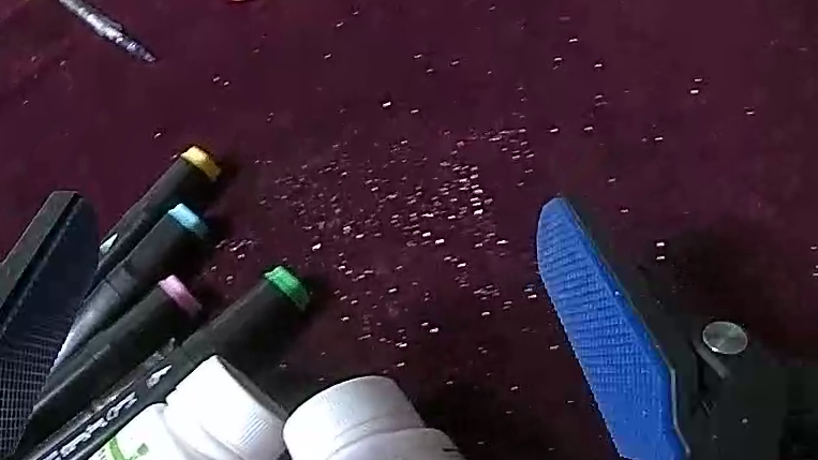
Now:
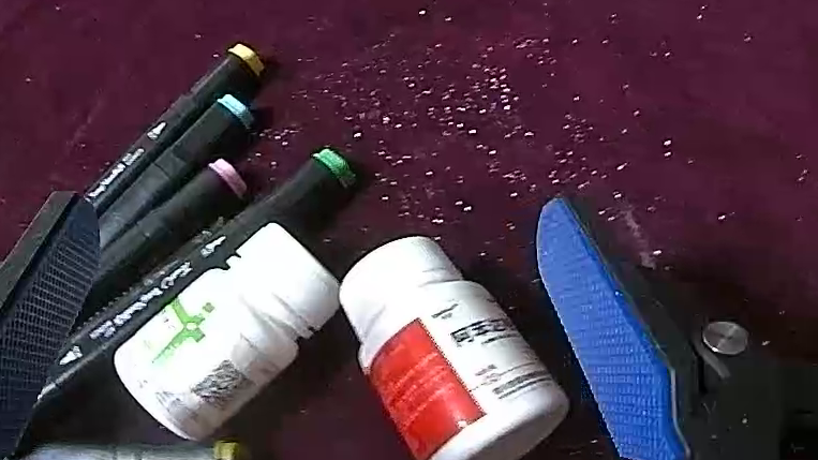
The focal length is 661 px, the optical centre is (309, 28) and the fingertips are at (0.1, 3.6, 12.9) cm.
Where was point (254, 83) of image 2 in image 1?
[209, 189]
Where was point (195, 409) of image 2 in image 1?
out of view
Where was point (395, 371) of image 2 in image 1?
out of view
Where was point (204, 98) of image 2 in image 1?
[155, 208]
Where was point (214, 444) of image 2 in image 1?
out of view
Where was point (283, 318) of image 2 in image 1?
out of view
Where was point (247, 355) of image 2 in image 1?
out of view
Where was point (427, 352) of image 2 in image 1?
out of view
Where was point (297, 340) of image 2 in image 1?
out of view
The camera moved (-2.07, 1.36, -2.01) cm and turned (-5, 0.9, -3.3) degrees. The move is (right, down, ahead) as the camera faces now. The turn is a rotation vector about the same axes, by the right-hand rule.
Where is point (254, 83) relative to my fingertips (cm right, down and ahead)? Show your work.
Match in image 1: (209, 189)
Lens distortion: small
Corrected for the turn = (209, 189) rotated by (5, -0.9, 3.3) degrees = (193, 123)
Parallax in x = 193 − 254 = -61 px
Pixels from centre = 193 − 309 = -116 px
Depth = (focal length × move right − pixels from centre × move ahead) ÷ parallax = (661 × (-2.07) − (-116) × (-2.01)) ÷ (-61) = (-1368.27 − 233.16) ÷ (-61) = -1601.43 ÷ (-61) = 26.3 cm
Right of the camera = (x − centre x) × depth ÷ focal length = (254 − 309) × 26.3 ÷ 661 = -2.2 cm
Down from the camera = (y − centre y) × depth ÷ focal length = (83 − 28) × 26.3 ÷ 661 = 2.2 cm
From the fingertips = (right, down, depth) − fingertips = (-2.2, 2.2, 26.3) − (0.1, 3.6, 12.9) = (-2.3, -1.4, 13.4) cm
Would closing now pinch that exact spot? no
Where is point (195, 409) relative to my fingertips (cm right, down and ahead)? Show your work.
Match in image 1: out of view, so can't triangulate
Depth ≈ 14.5 cm
Right of the camera ≈ -2.9 cm
Down from the camera ≈ 9.6 cm
From the fingertips = (right, down, depth) − fingertips = (-2.9, 9.6, 14.5) − (0.1, 3.6, 12.9) = (-3.0, 6.0, 1.6) cm
Would closing now pinch that exact spot? no
